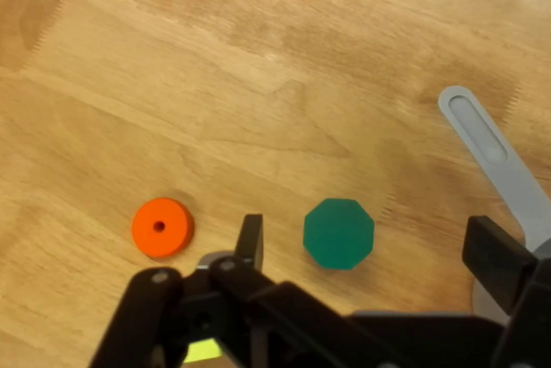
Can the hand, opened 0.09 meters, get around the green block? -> Yes
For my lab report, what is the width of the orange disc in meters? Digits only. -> 0.038
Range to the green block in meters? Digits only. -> 0.201
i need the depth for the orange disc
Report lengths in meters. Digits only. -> 0.240
